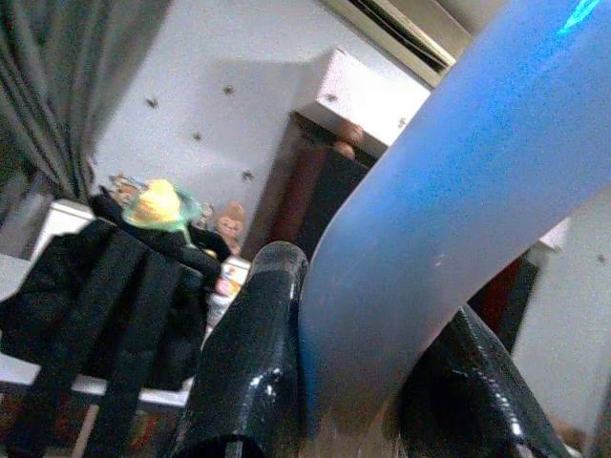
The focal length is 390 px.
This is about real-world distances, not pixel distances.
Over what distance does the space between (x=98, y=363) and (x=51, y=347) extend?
0.059 metres

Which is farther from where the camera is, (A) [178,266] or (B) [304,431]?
(A) [178,266]

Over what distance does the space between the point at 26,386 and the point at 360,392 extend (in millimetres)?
594

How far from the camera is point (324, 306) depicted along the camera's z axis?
0.196 ft

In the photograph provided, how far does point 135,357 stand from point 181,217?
19.3 cm

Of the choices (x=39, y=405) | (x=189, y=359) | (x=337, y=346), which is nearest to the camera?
(x=337, y=346)

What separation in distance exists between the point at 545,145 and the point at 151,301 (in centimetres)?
52.1

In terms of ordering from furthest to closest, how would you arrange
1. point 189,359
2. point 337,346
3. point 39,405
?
point 189,359, point 39,405, point 337,346

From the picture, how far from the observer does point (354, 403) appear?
0.210ft

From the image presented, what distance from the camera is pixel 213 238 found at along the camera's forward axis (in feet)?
2.227

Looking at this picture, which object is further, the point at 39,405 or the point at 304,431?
the point at 39,405

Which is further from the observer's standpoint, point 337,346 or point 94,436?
point 94,436

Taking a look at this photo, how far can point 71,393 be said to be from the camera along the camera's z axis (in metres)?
0.468

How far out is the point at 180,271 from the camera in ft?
1.777

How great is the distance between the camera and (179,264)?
0.540 meters

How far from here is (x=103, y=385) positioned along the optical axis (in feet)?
1.607

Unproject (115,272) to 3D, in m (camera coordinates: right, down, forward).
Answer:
(-0.245, 0.061, 0.497)

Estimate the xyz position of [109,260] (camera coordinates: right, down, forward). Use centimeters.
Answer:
(-25.2, 4.7, 49.7)

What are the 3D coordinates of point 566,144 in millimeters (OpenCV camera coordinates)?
(43, -13, 64)

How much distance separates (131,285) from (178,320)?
3.88 inches

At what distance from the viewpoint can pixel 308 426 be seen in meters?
0.062

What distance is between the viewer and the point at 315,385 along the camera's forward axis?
6.2cm

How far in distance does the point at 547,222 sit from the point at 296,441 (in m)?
0.062
